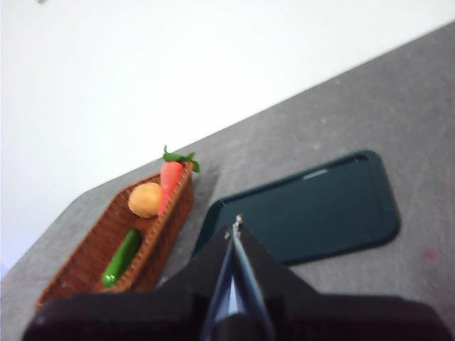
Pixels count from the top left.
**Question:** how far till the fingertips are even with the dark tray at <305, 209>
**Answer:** Approx. 26.0cm.

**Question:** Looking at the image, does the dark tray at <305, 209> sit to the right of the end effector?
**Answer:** Yes.

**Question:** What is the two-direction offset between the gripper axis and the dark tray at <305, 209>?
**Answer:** Right by 9.2cm; down by 12.4cm.

